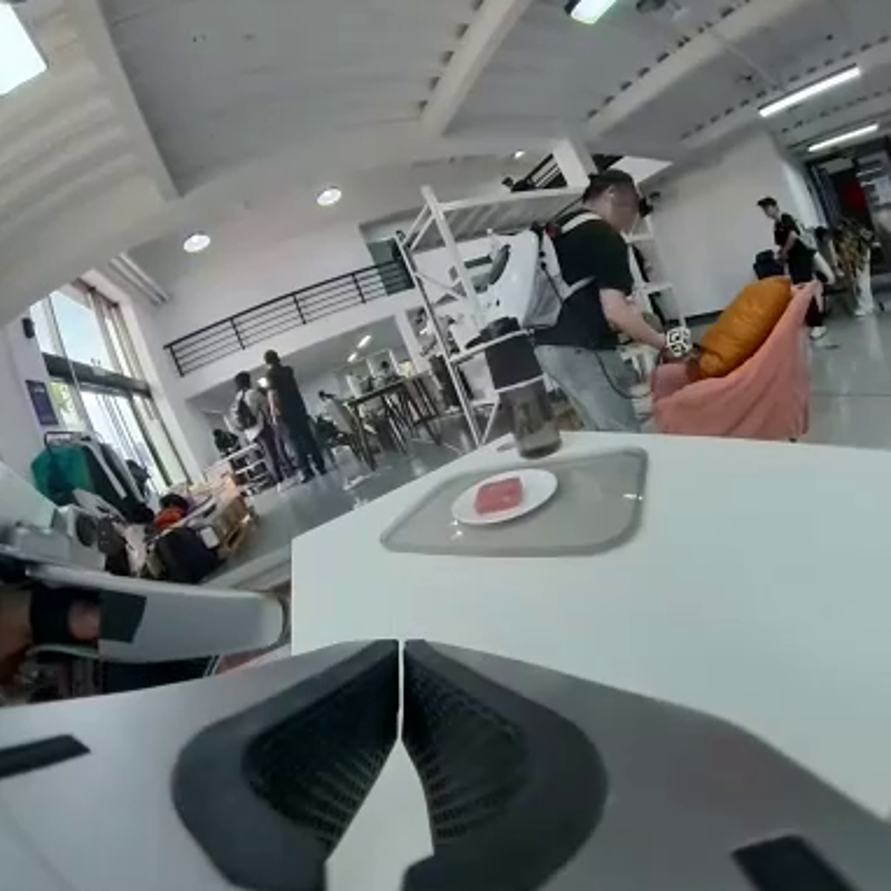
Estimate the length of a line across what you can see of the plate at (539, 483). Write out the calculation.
True span: about 15.7 cm
Opposite edges: (452, 513), (556, 479)
Span in pixels = sqrt((556 - 452)^2 + (513 - 479)^2) = 109 px
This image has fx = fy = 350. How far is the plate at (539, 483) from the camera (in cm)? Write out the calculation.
Depth = focal length * true span / span in pixels = 350 * 15.7 / 109 = 50.4 cm
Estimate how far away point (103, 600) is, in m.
0.109
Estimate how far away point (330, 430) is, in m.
4.086
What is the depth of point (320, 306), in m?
3.838
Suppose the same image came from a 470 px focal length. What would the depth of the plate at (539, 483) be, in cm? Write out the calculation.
Depth = focal length * true span / span in pixels = 470 * 15.7 / 109 = 67.7 cm
